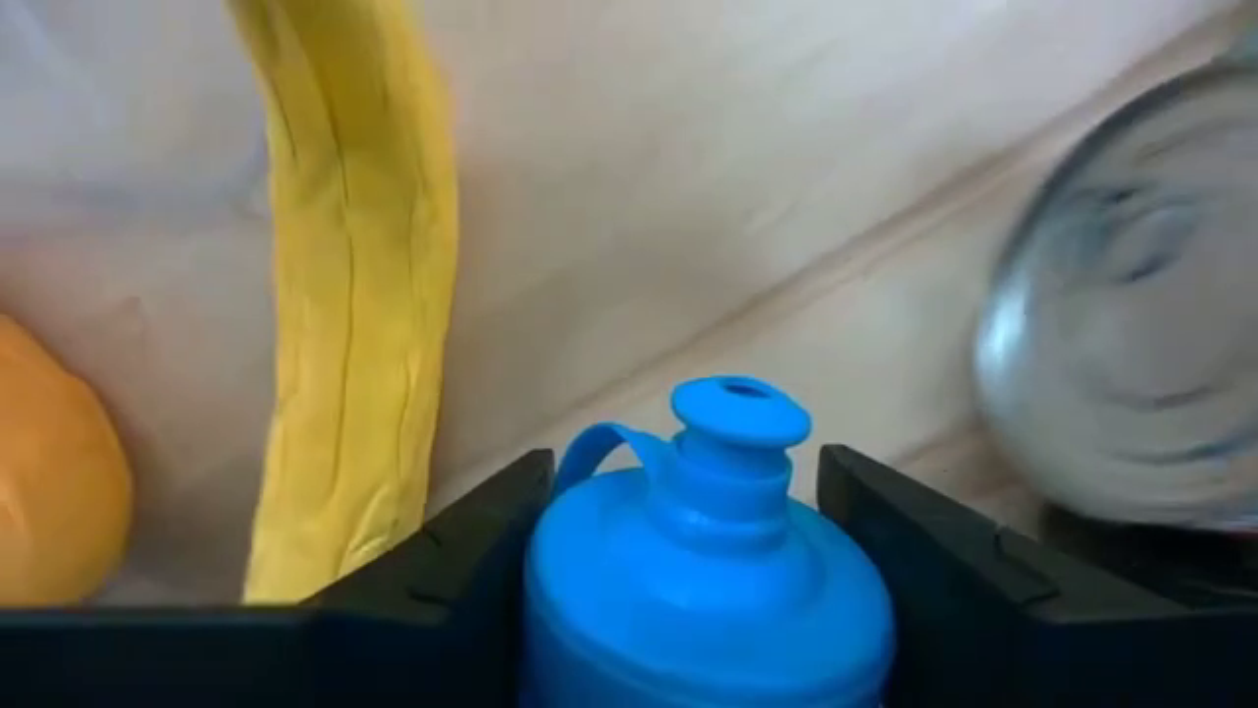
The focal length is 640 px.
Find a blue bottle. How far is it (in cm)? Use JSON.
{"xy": [710, 602], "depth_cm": 6.8}
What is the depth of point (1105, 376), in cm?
12.9
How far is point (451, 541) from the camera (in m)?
0.071
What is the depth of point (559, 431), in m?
0.164
